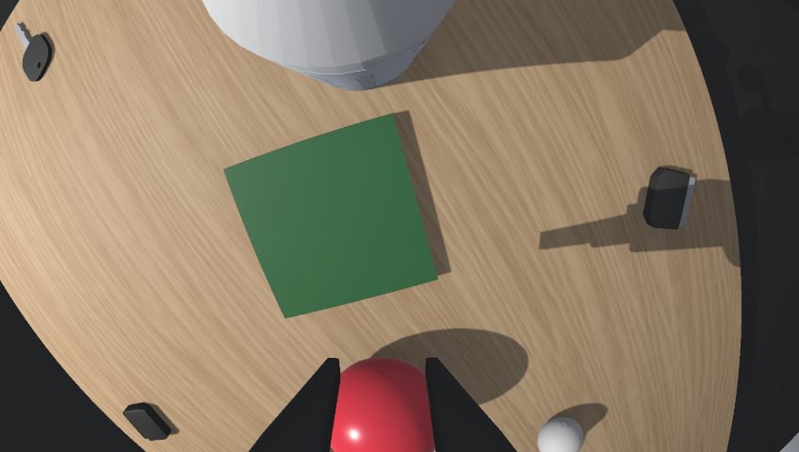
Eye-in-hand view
Is the key less than 10 centimetres from the gripper's fingertips? Nope.
State the gripper-frame displacement from the fingertips to the plug @ (668, 199). Answer in cm. Roughly is fine. Leave out the unit. Use signs: + is right and down and forward. (+16, -4, +8)
With a tolerance of 2 centimetres, is the gripper pointed at the tile? Nope.
you're the gripper. is the ball less than 9 centimetres from your fingertips? Yep.
In the wrist camera image, what side-to-side and up-down translation aligns the tool tip with the bulb in cm? Roughly is fine. Leave out the unit. Count right and down as positive. (+12, +13)
In your own frame, how far and which ways do you need to move to touch the plug @ (147, 421) in cm? Roughly is fine. Leave out the unit. Use signs: + is right and down and forward. (-19, +13, +7)
Figure out the three-component gripper-frame offset to the point at (284, 239). Answer in cm. Roughly is fine. Leave out the unit. Positive means right and down and forward. (-5, -2, +8)
how far sideways is the point at (227, 276) from the tool tip
Answer in cm. Roughly is fine. Leave out the unit. Positive means right. -9
